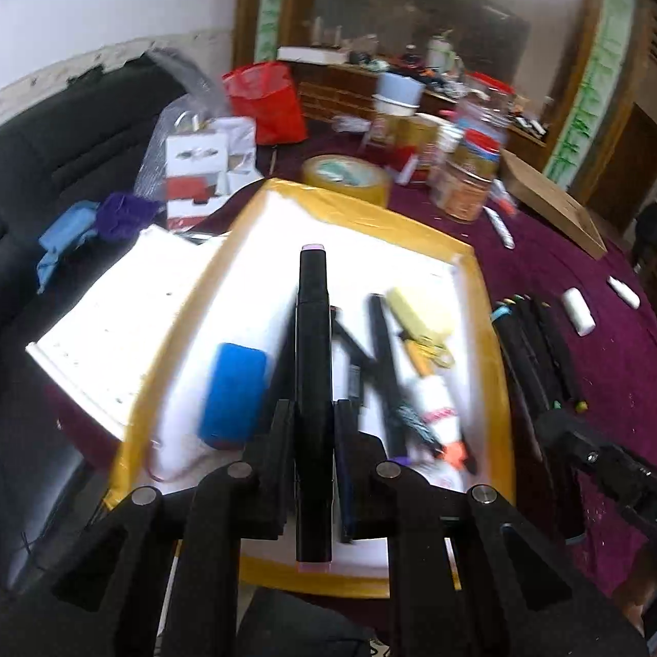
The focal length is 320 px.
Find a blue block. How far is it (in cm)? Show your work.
Position in the image: (233, 396)
Edges: (207, 391), (264, 406)
Span in pixels = √((264 − 207)² + (406 − 391)²) = 59 px
Real span ≈ 3.6 cm
Distance from the camera = focal length × real span ÷ span in pixels = 320 × 3.6 ÷ 59 = 19.5 cm
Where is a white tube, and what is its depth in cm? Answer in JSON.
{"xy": [438, 407], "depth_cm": 19.4}
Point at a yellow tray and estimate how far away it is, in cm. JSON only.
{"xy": [492, 350], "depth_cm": 22.7}
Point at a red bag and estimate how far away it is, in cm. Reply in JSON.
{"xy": [268, 102], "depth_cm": 83.9}
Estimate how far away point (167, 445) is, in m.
0.169
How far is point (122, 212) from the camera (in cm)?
77.0
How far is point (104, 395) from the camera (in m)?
0.184
